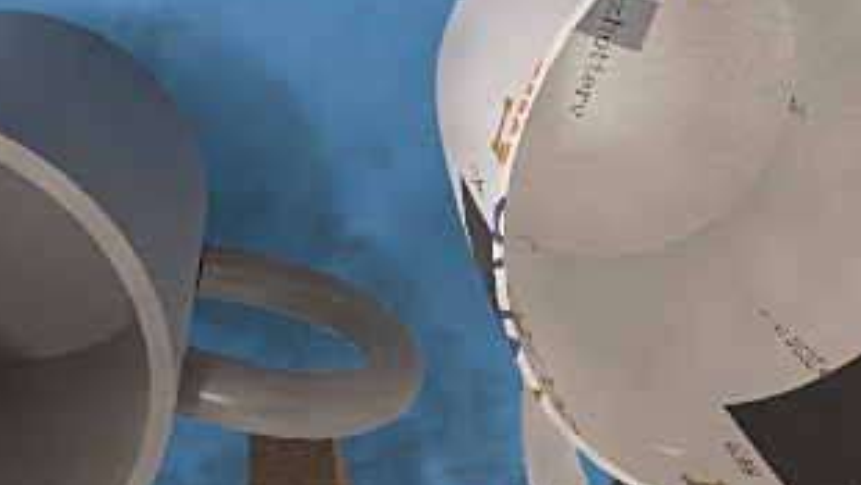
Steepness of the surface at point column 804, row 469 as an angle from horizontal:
89 deg
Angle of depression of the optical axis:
67 deg
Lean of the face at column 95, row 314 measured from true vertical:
90 deg
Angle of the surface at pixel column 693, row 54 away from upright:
90 deg
